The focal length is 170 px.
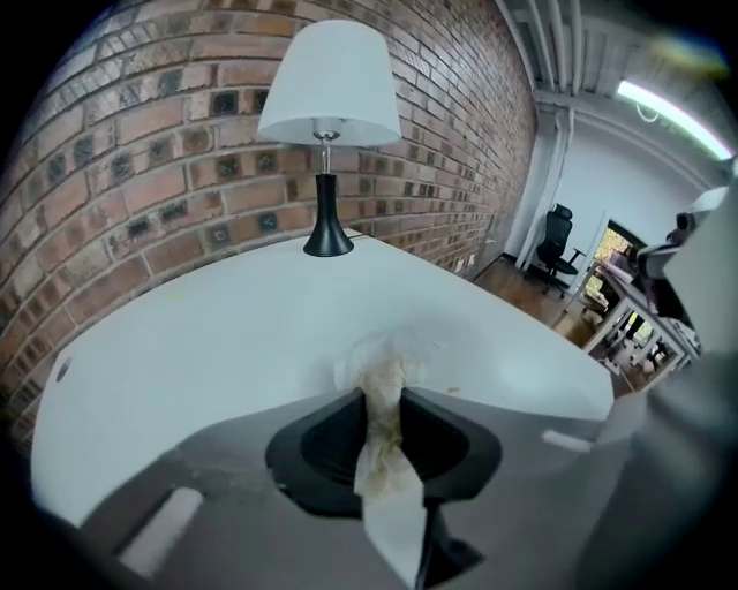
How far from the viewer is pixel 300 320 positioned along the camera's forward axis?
17.5cm

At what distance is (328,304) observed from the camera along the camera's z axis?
198mm

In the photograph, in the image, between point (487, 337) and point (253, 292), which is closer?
point (487, 337)

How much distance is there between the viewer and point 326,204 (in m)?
0.253

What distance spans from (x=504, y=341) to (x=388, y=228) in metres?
0.470

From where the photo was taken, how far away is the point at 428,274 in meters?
0.271

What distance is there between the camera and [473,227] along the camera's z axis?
1039mm

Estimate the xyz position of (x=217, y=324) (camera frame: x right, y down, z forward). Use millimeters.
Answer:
(-175, 27, 158)

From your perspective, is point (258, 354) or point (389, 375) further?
point (258, 354)

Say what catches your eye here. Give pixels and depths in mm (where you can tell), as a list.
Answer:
- white table (206, 334)
- black office chair (556, 237)
- lamp (328, 104)
- tissue (388, 368): 107 mm
- brick wall (138, 173)

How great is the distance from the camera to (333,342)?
0.158 m

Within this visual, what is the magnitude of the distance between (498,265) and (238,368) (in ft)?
9.315

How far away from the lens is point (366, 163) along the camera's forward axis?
363mm

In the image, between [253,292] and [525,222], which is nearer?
[253,292]

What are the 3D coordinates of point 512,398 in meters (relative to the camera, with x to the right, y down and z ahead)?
(0.122, 0.085, 0.116)

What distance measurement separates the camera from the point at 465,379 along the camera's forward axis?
5.25 inches

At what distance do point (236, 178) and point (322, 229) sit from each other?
0.185 m

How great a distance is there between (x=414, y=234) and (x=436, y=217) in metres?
0.159
